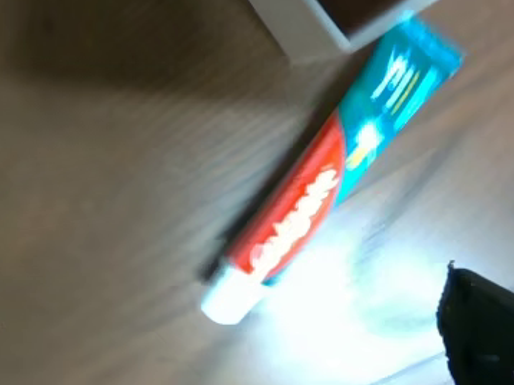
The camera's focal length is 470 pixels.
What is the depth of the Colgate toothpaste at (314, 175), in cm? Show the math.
Actual span ~ 14.6 cm
Edges: (202, 308), (435, 35)
Span in pixels = sqrt((435 - 202)**2 + (308 - 35)**2) = 359 px
Distance = focal length * actual span / span in pixels = 470 * 14.6 / 359 = 19.1 cm
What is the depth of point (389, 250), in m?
0.202
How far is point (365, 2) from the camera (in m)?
0.191
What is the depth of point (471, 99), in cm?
19.3
